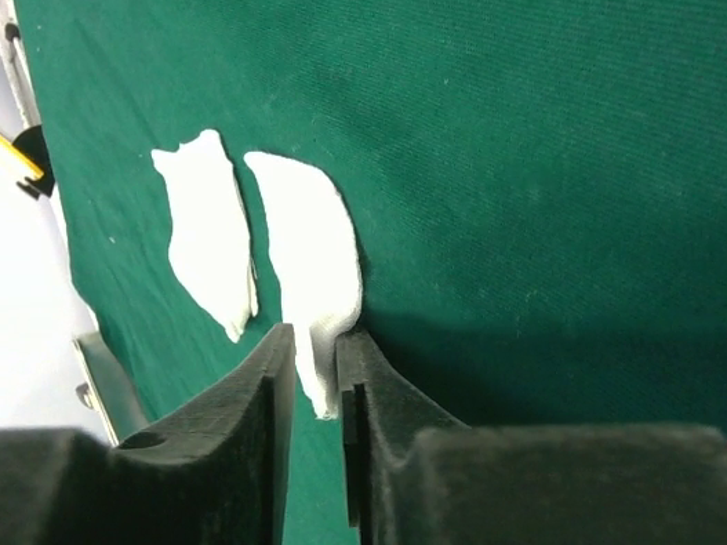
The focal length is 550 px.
Q: From the camera's point of view, which is nearer: the spot at (388, 290) or the spot at (211, 414)?
A: The spot at (211, 414)
Q: Verify: the spot at (411, 64) has smaller depth from the camera than the spot at (111, 100). (Y/N)
A: Y
Q: From where this photo was taken, how far away is the spot at (706, 487)?
A: 3.3 cm
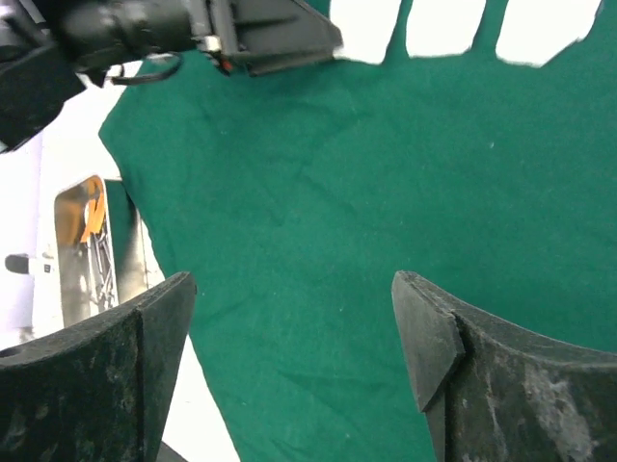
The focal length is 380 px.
Q: From the camera's point of view, which is nearer: the spot at (487, 429) or the spot at (309, 216)?
A: The spot at (487, 429)
Q: Verify: the spot at (227, 385) has smaller depth from the camera than the spot at (490, 346). (Y/N)
A: N
Q: From where this photo was taken, how far away is the spot at (161, 188)?
A: 44.3 cm
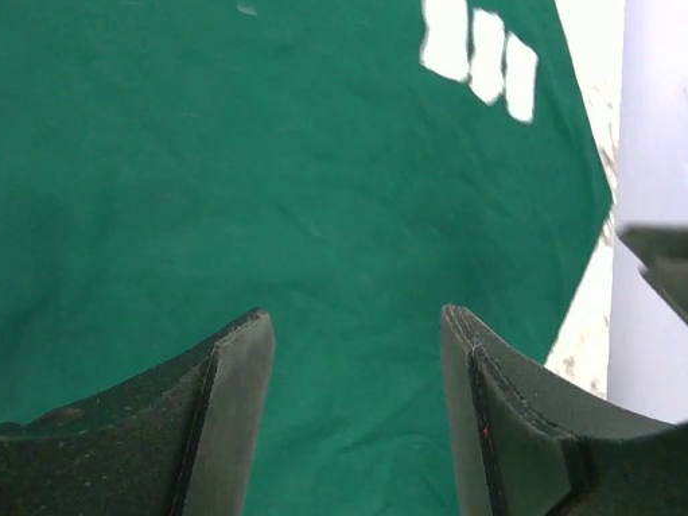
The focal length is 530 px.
Q: From the camera's point of view, which is nearer: the spot at (638, 302) or the spot at (430, 138)?
A: The spot at (430, 138)
Q: Verify: the spot at (147, 461) has smaller depth from the camera than the spot at (210, 125). (Y/N)
A: Y
Q: From where this photo was taken, how far away is the spot at (591, 143)?
A: 63.2 cm
